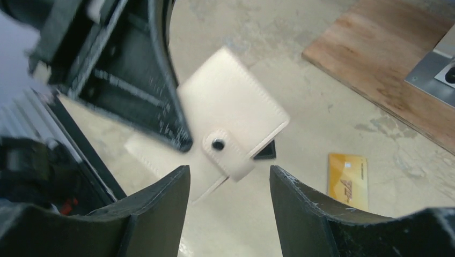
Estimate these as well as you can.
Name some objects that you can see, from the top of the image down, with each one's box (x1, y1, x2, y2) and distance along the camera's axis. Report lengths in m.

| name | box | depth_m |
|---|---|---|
| wooden board | [302, 0, 455, 154] | 0.430 |
| black plastic part | [65, 0, 193, 152] | 0.153 |
| silver metal bracket | [405, 26, 455, 107] | 0.387 |
| black plastic part | [253, 140, 276, 160] | 0.393 |
| yellow card | [328, 154, 369, 211] | 0.354 |

